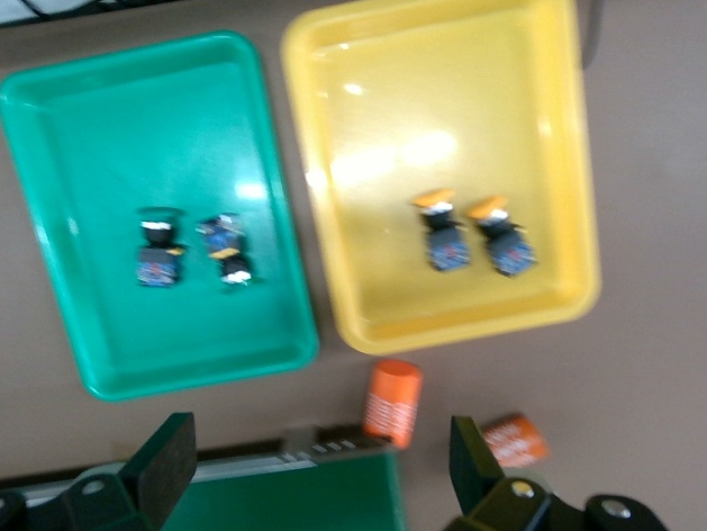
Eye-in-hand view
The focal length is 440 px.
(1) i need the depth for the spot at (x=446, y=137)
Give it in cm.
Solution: Somewhere near 43.7cm.
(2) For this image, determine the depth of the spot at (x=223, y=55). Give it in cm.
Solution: I'd say 41.8cm.
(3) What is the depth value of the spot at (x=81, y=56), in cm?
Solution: About 42.7cm from the camera.
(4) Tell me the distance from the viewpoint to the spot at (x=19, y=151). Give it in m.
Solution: The spot at (x=19, y=151) sits about 0.422m away.
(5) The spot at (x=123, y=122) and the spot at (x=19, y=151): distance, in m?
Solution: The distance is about 0.100m.
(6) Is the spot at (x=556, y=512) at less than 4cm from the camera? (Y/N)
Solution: N
